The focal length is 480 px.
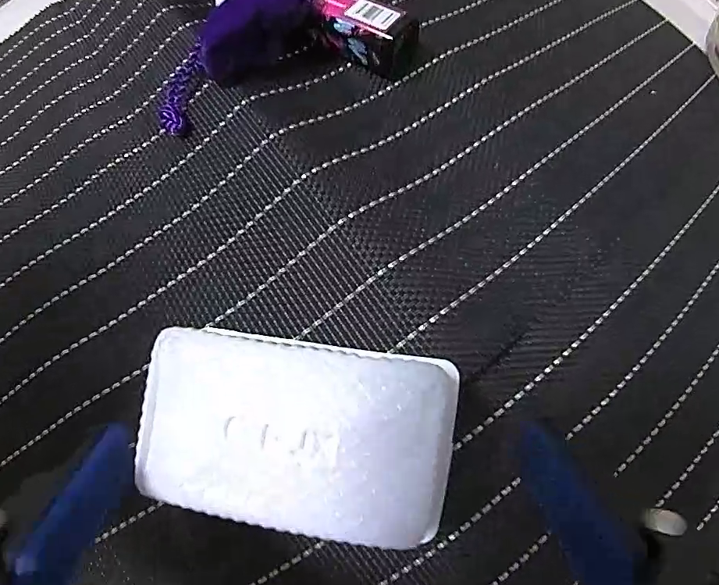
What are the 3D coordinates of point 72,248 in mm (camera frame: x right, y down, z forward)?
(-106, -16, 155)

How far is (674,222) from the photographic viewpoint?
0.508 ft

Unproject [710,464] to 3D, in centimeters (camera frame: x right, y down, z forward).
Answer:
(12.2, 5.8, 12.5)

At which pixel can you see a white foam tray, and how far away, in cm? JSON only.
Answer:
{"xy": [297, 440], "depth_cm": 9.5}

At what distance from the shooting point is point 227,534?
0.408ft

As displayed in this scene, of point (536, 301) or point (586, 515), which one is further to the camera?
point (536, 301)

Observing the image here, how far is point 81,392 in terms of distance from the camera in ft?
0.452

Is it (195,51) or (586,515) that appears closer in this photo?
(586,515)

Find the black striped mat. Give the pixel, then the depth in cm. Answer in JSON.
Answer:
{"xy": [477, 222], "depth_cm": 15.5}

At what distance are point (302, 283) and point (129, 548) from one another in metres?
0.102

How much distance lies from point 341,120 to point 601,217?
10.0 centimetres

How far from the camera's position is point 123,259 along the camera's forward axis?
0.153 metres

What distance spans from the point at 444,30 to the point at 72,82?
17.6 cm

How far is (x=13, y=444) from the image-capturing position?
131 millimetres

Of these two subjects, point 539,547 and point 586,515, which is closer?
point 586,515

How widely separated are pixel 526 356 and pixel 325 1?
148mm

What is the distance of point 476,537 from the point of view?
123mm

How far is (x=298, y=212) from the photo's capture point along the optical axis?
155mm

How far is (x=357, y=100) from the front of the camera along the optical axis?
172mm
